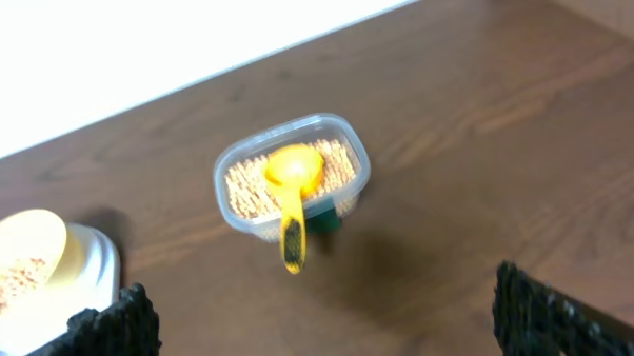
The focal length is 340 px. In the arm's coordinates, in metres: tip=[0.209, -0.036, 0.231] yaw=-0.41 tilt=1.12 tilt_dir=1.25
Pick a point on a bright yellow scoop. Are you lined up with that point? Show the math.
Bright yellow scoop: pixel (293, 170)
Going straight down, the gripper lands: below the picture
Error right in the picture ≈ -0.057 m
Error up in the picture ≈ 0.221 m
Picture right, in the arm's axes = (cos(yaw), sin(yaw)) = (cos(-0.41), sin(-0.41)) = (0.917, -0.399)
Picture up, in the arm's axes = (-sin(yaw), cos(yaw)) = (0.399, 0.917)
Move = error right × picture right + error up × picture up = -0.057 × (0.917, -0.399) + 0.221 × (0.399, 0.917) = (0.036, 0.225) m
Goal = tip + move = (0.209, -0.036) + (0.036, 0.225) = (0.245, 0.189) m
Length of the move = √(0.036² + 0.225²) = 0.228 m
Lined up (within 0.02 m)? 0.228 ≥ 0.02, so no
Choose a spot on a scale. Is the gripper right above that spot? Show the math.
Scale: pixel (7, 338)
Going straight down, the gripper lands: below the picture
Error right in the picture ≈ -0.350 m
Error up in the picture ≈ 0.063 m
Picture right, in the arm's axes = (cos(yaw), sin(yaw)) = (cos(-0.41), sin(-0.41)) = (0.917, -0.399)
Picture up, in the arm's axes = (-sin(yaw), cos(yaw)) = (0.399, 0.917)
Move = error right × picture right + error up × picture up = -0.350 × (0.917, -0.399) + 0.063 × (0.399, 0.917) = (-0.296, 0.197) m
Goal = tip + move = (0.209, -0.036) + (-0.296, 0.197) = (-0.087, 0.161) m
Length of the move = √((-0.296)² + 0.197²) = 0.356 m
Lined up (within 0.02 m)? 0.356 ≥ 0.02, so no
